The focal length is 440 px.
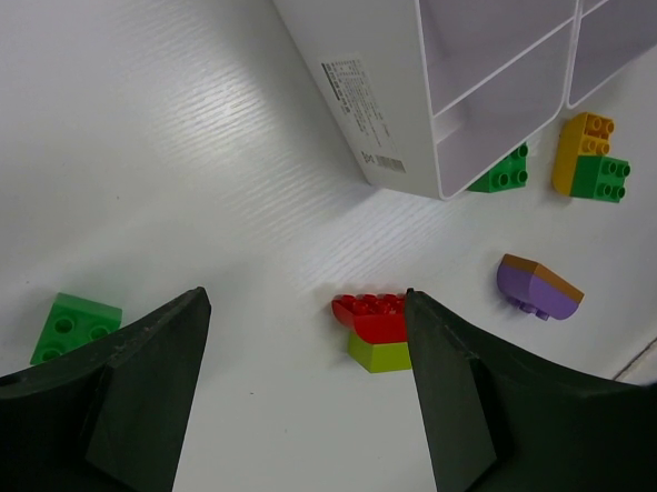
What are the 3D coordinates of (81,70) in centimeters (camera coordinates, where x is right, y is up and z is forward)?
(-11.7, 8.3, 20.3)

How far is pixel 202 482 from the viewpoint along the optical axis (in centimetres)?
27.1

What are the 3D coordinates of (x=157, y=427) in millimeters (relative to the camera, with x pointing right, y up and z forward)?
(-42, -44, 105)

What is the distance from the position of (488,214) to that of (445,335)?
0.805 ft

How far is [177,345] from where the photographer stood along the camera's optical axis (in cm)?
12.0

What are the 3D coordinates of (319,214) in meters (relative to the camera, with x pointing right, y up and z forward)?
(-0.005, 0.019, 0.268)

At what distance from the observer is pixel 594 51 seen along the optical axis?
0.288 metres

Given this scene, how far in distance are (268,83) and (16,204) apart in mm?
139

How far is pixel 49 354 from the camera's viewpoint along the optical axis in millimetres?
204

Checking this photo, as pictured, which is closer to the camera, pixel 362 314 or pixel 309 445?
pixel 362 314

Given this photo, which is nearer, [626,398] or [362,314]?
[626,398]

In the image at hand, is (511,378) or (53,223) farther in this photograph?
(53,223)

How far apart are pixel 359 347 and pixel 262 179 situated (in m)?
0.122

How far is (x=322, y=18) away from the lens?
0.660 ft

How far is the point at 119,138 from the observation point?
8.46 inches

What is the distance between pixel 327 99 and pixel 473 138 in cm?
9.4

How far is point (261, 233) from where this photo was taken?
0.255 meters

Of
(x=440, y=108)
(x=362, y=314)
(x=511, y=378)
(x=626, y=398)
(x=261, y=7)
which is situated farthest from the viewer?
(x=362, y=314)

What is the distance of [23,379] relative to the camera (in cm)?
7.7

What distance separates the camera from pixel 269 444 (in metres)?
0.286

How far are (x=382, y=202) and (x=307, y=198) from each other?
0.053 m

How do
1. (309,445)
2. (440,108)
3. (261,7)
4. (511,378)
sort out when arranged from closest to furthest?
(511,378) < (440,108) < (261,7) < (309,445)

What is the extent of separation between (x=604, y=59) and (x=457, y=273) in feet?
0.546
